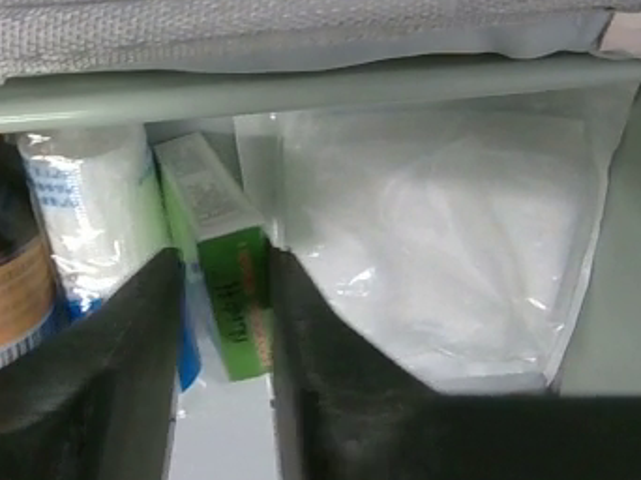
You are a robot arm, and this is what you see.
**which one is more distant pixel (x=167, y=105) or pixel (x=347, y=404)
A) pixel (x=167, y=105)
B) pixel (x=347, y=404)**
A

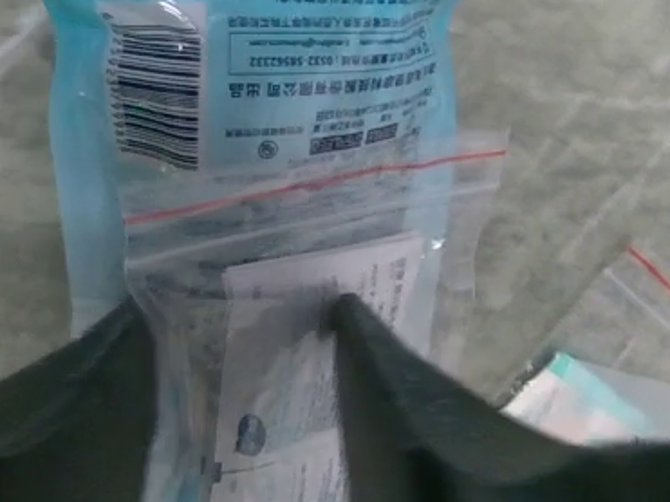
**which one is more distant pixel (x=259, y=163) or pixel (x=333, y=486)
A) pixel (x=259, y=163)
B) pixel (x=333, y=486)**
B

